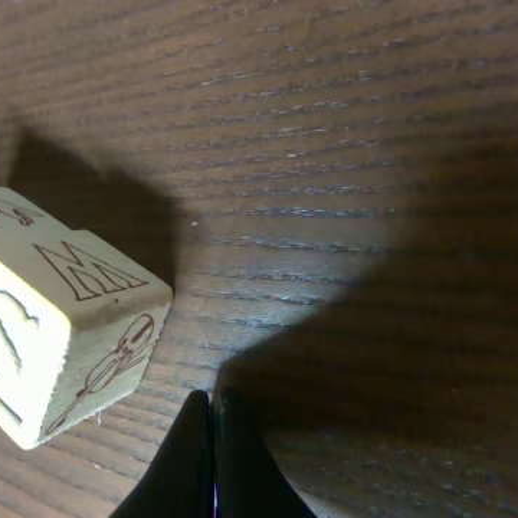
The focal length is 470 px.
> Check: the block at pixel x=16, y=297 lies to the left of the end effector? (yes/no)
Yes.
